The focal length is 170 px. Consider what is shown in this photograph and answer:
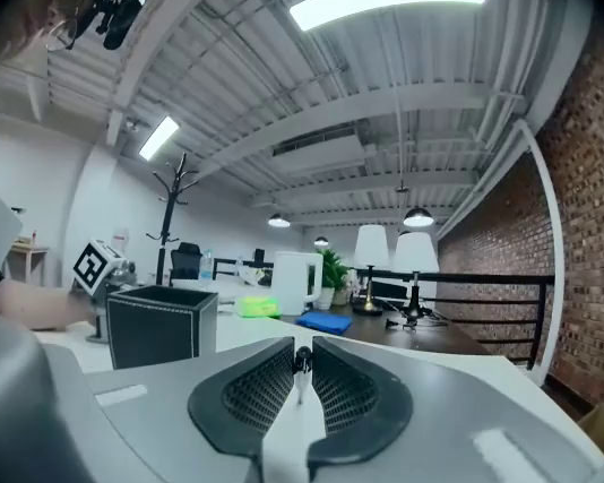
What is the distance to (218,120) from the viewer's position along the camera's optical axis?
2.360m

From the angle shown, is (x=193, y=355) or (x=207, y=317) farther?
(x=207, y=317)

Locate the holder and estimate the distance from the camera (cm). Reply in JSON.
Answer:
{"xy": [162, 326], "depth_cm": 10.4}

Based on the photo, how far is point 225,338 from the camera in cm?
31.1

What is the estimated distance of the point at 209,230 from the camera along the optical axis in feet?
13.910

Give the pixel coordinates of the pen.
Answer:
(301, 365)

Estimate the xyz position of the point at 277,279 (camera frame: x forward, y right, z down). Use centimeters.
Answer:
(61.6, -9.0, 14.1)

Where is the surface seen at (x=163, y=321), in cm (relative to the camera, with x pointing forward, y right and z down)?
(10.5, -11.0, 6.2)

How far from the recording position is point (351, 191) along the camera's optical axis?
3.867 metres

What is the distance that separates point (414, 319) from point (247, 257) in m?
5.039

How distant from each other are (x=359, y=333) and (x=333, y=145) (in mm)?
2622

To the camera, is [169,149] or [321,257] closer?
[321,257]

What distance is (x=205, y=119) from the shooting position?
2308 millimetres

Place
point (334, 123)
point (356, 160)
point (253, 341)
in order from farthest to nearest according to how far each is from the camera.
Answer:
point (356, 160) → point (334, 123) → point (253, 341)

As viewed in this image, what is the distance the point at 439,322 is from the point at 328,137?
8.673 feet

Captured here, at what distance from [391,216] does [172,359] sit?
18.627ft

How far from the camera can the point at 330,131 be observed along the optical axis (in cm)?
238.0

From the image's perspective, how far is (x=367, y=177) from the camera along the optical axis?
366.5 cm

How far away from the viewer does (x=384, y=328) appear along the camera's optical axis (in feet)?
1.545
